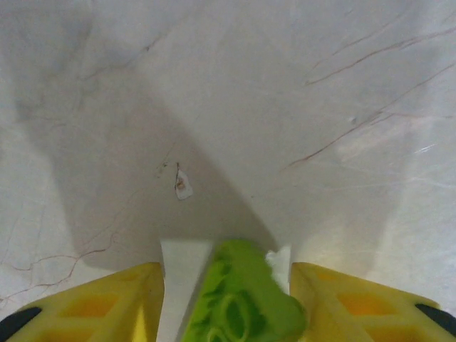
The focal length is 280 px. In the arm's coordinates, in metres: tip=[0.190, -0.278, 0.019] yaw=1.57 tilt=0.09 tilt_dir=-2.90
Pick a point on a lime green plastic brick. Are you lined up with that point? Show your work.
Lime green plastic brick: pixel (241, 306)
Spot straight below the gripper: (226, 277)
Offset right in the picture ≈ 0.004 m
Offset up in the picture ≈ 0.002 m
Picture right, in the arm's axes = (cos(yaw), sin(yaw)) = (cos(1.57), sin(1.57)) = (0.001, 1.000)
Picture up, in the arm's axes = (-sin(yaw), cos(yaw)) = (-1.000, 0.001)
Move = offset right × picture right + offset up × picture up = 0.004 × (0.001, 1.000) + 0.002 × (-1.000, 0.001) = (-0.002, 0.004) m
Goal = tip + move = (0.190, -0.278) + (-0.002, 0.004) = (0.188, -0.274) m
Length of the move = √((-0.002)² + 0.004²) = 0.004 m
Lined up (within 0.02 m)? 0.004 < 0.02, so yes
